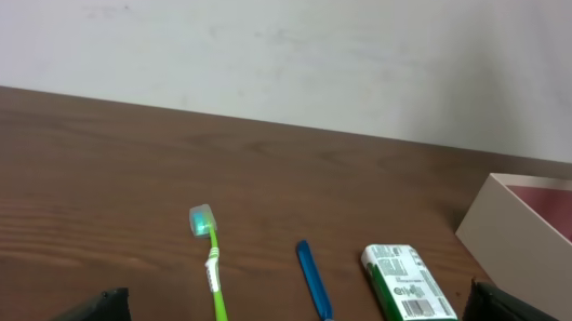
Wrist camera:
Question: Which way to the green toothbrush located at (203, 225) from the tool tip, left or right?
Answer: left

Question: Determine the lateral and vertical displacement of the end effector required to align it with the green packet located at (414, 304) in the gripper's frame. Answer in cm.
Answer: 10.4 cm right; 15.0 cm down

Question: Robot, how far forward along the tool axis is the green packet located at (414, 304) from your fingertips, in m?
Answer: 0.146 m

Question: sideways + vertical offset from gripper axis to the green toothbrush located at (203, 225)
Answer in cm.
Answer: 8.6 cm left; 12.0 cm down

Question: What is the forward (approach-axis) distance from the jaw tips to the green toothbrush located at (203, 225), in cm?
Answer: 21.9 cm

